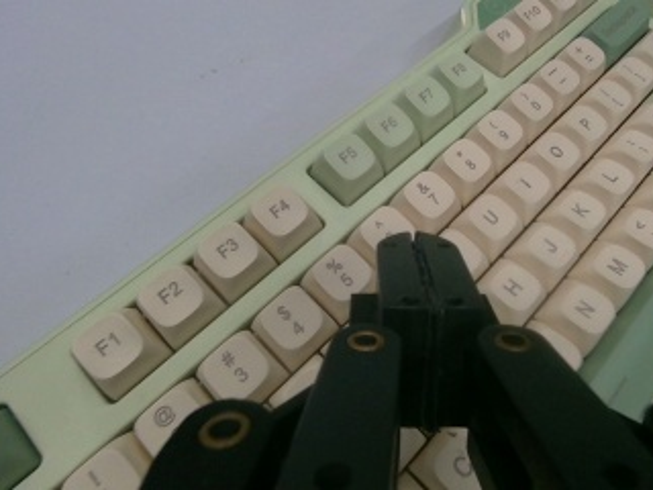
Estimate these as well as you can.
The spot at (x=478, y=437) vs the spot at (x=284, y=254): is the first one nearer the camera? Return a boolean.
True
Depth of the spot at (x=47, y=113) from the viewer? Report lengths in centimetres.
It's roughly 21.1 cm from the lens.
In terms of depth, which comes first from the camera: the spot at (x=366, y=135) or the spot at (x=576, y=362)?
It looks like the spot at (x=576, y=362) is nearer.
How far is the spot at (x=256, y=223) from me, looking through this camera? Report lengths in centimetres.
Estimated at 13.1 cm.
